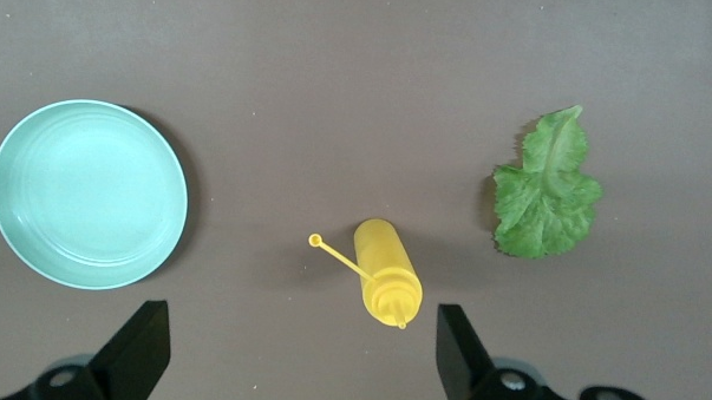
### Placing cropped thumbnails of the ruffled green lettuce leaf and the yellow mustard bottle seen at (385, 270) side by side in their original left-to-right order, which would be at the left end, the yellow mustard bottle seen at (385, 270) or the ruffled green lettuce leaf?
The yellow mustard bottle

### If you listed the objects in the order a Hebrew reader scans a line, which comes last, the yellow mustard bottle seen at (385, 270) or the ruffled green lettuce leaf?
The yellow mustard bottle

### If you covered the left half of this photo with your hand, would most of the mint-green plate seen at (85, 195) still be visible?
No

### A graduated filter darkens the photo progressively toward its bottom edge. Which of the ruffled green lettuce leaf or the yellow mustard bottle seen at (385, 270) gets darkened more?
The yellow mustard bottle

